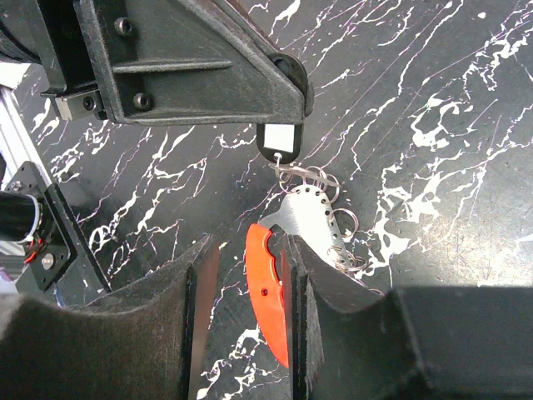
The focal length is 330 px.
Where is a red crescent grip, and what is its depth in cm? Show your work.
Location: (261, 277)
Endpoints: (253, 224), (278, 360)
Span in the image = sqrt((278 - 253)^2 + (360 - 224)^2) = 138 px
Physical span: about 11.1 cm
Distance from the camera = focal length * physical span / span in the image = 330 * 11.1 / 138 = 26.5 cm
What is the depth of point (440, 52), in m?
0.252
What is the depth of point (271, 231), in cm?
28.3
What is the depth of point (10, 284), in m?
0.442
